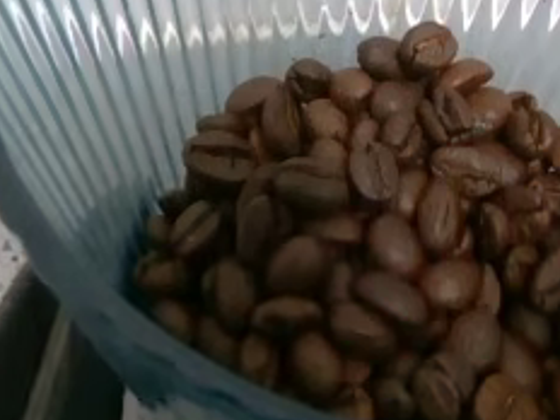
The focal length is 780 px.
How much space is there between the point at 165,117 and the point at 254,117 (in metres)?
0.015

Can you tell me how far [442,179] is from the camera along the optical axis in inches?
4.44

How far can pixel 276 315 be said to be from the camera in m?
0.099

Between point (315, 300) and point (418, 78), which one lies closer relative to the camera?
point (315, 300)

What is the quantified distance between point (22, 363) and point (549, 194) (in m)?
0.077

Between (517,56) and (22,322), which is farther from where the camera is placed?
(517,56)

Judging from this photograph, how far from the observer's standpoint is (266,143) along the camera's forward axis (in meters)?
0.121

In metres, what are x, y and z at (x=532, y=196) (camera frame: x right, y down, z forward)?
(0.037, -0.002, 0.113)

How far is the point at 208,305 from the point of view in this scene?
0.108m

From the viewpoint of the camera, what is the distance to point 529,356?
101mm

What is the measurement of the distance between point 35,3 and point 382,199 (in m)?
0.050

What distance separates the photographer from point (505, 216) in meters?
0.112

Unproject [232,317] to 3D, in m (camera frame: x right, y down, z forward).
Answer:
(-0.006, 0.014, 0.104)

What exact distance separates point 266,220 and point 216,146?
2.1 cm

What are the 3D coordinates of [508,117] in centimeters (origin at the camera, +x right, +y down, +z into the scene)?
(3.5, -1.4, 12.0)

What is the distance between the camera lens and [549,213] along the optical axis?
113 millimetres

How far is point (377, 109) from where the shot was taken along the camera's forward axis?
0.122 metres

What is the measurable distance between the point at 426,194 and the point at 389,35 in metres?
0.043

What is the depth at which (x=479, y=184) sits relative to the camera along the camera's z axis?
11.2cm
